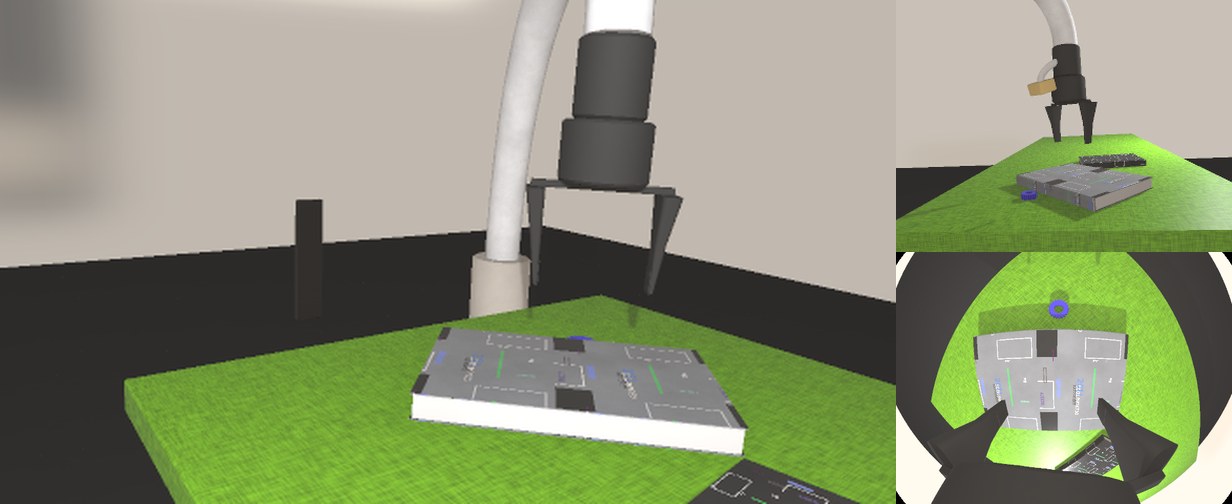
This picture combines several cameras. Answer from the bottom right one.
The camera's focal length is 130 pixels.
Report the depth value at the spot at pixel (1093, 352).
The depth is 17.0 centimeters.
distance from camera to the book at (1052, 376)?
Depth: 17.9 centimeters.
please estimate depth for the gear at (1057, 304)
It's roughly 16.3 centimeters from the lens.
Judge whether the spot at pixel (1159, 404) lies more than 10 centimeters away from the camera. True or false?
True
